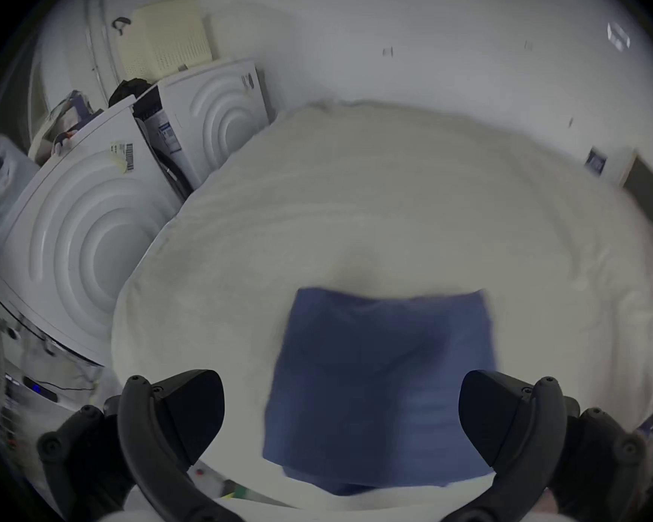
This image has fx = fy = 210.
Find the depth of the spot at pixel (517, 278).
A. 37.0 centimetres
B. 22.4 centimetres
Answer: B
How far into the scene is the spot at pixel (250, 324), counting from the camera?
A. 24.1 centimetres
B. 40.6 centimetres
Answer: A
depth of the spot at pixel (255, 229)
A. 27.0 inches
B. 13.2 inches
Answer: B
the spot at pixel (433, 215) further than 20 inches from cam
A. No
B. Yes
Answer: A
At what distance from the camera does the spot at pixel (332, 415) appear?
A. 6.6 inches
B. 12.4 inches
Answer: A
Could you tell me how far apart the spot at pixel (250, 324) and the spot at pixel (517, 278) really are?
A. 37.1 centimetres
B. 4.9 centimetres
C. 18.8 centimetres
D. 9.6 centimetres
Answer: A
